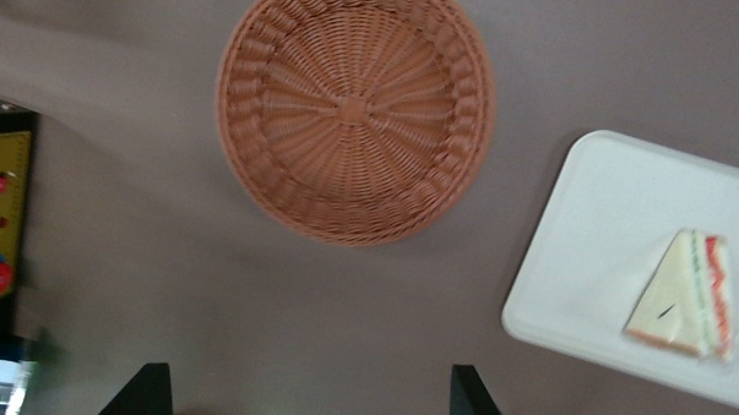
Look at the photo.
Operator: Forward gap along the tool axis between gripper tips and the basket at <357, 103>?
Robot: 39.5 cm.
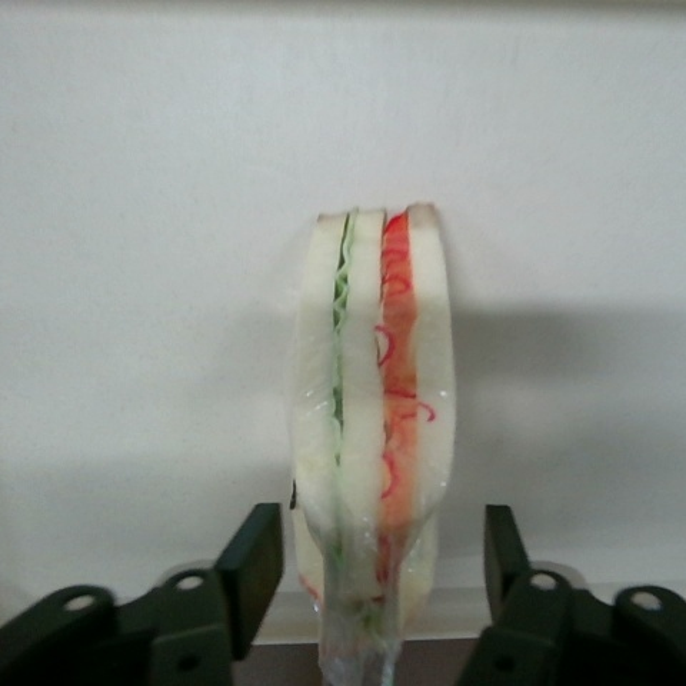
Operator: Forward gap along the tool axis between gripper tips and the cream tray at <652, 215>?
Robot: 7.3 cm.
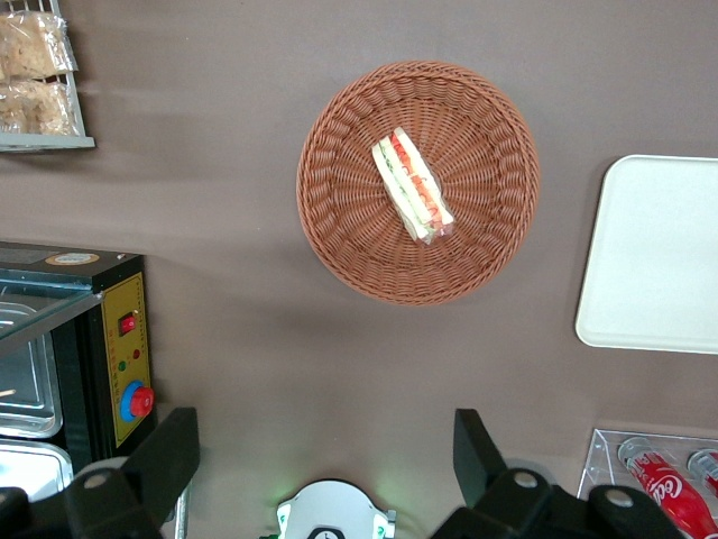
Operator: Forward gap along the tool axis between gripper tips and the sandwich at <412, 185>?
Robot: 35.1 cm.
